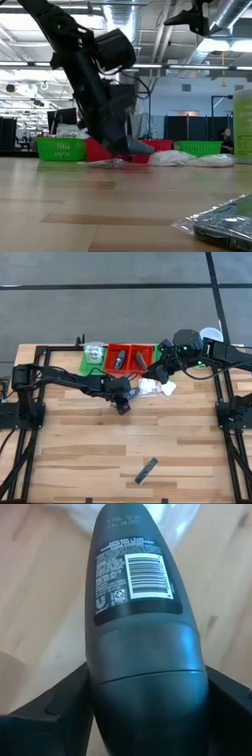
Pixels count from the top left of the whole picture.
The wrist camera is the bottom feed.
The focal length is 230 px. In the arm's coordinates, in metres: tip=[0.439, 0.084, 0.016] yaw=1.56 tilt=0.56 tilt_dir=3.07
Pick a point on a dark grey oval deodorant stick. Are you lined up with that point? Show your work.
Dark grey oval deodorant stick: pixel (138, 637)
Where the gripper would land: (146, 671)
Offset right in the image ≈ -0.006 m
Offset up in the image ≈ 0.010 m
Image right, in the arm's axes = (cos(yaw), sin(yaw)) = (cos(1.56), sin(1.56)) = (0.011, 1.000)
Image up, in the arm's axes = (-sin(yaw), cos(yaw)) = (-1.000, 0.011)
Move = offset right · image right + offset up · image up = -0.006 · (0.011, 1.000) + 0.010 · (-1.000, 0.011) = (-0.010, -0.006) m
New position = tip + move = (0.439, 0.084) + (-0.010, -0.006) = (0.429, 0.078) m
Length of the move = √((-0.010)² + (-0.006)²) = 0.012 m
Lined up (within 0.02 m)? 0.012 < 0.02, so yes
